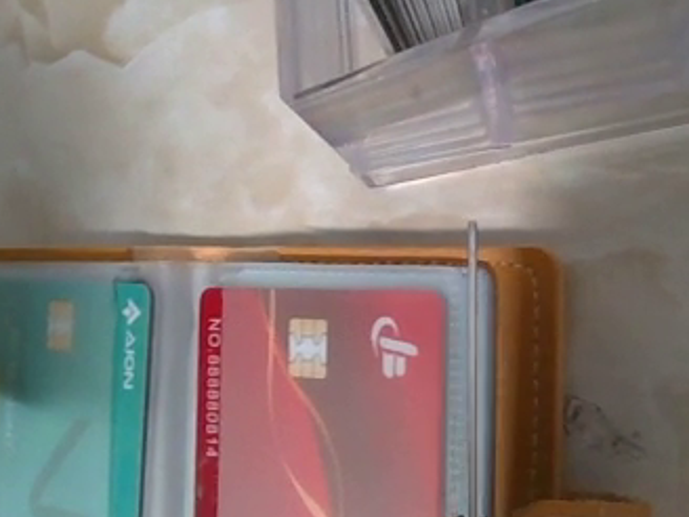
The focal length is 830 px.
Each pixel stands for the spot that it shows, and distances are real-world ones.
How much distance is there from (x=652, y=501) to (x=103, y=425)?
0.376 ft

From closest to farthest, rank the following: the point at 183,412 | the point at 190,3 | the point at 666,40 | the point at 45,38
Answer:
the point at 666,40
the point at 183,412
the point at 190,3
the point at 45,38

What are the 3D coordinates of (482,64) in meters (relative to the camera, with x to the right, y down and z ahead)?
(0.017, -0.024, 0.103)

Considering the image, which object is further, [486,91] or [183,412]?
[183,412]

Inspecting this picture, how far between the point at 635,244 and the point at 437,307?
0.115ft

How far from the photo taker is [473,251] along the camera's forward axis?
0.394ft

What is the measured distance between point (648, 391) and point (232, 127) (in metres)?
0.104

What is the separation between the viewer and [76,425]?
0.189 m

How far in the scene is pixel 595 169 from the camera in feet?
0.451

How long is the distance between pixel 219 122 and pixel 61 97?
0.053 metres

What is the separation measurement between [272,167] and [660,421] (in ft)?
0.308

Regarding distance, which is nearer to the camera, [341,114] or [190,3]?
[341,114]

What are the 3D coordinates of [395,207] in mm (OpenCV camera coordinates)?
(10, -10, 160)

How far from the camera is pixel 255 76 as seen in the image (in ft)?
0.596

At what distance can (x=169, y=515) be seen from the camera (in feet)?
0.567

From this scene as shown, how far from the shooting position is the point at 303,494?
15.4 cm

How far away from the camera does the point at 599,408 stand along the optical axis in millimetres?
135

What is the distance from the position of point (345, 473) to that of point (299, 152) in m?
0.066

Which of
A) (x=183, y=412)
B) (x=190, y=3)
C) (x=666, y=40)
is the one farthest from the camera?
(x=190, y=3)

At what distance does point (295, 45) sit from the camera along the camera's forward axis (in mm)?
116

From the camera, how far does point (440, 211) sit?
6.07 inches

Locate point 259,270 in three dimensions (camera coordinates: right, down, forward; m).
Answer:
(-0.016, 0.002, 0.164)

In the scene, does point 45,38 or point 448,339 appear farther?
point 45,38
